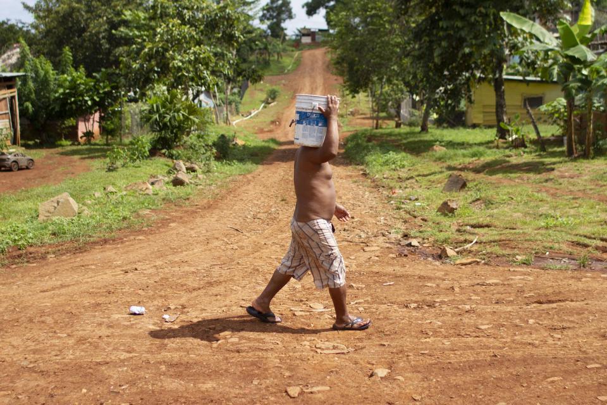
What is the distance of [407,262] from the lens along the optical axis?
22.2 feet

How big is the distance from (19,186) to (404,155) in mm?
10255

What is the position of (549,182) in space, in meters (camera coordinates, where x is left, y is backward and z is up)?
(-4.76, -10.84, 0.38)

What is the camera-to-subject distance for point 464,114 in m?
30.7

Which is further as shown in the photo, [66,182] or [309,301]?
[66,182]

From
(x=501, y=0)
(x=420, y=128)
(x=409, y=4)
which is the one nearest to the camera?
(x=501, y=0)

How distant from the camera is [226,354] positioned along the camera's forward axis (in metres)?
3.99

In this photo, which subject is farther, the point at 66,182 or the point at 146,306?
the point at 66,182

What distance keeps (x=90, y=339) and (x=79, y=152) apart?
16626 mm

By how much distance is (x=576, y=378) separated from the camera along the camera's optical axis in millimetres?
3408

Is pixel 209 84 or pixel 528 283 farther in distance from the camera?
pixel 209 84

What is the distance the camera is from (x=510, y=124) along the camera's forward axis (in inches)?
679

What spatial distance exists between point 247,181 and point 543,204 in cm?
740

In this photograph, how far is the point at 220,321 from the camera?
472 centimetres

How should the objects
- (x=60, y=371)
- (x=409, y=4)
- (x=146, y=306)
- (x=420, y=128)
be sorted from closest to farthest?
(x=60, y=371) < (x=146, y=306) < (x=409, y=4) < (x=420, y=128)

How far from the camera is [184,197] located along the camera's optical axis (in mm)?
11078

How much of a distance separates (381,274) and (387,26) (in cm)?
2155

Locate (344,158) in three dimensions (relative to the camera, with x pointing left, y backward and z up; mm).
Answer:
(-1440, -19812, 1552)

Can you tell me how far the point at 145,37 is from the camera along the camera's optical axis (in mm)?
18641

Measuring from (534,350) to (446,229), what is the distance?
436cm

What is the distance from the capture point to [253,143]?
24.4 m

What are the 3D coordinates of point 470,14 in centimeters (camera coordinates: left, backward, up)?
(-499, -1673, 559)

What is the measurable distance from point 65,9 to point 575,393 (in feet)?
105
